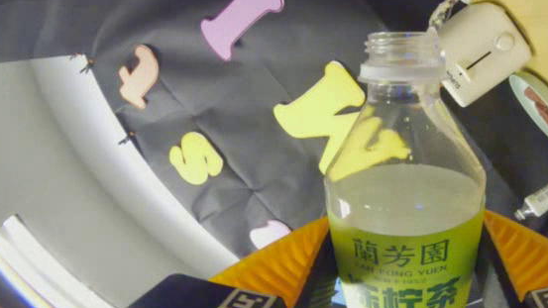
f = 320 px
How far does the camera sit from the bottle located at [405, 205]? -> The bottle located at [405, 205] sits about 96mm away.
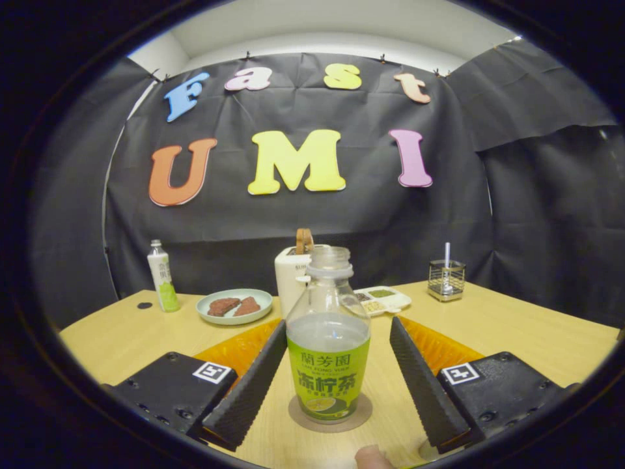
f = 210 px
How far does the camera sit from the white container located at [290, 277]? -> The white container located at [290, 277] sits about 340mm away.
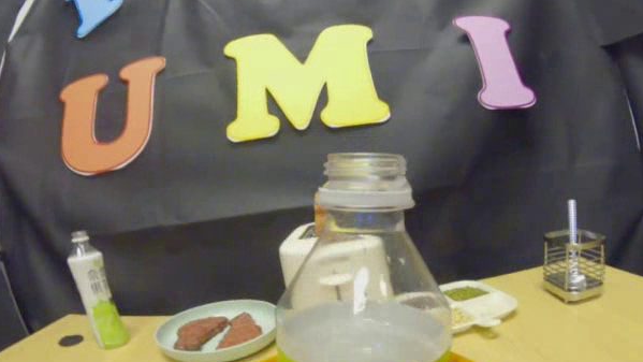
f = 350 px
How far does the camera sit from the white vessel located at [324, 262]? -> The white vessel located at [324, 262] sits about 109mm away.
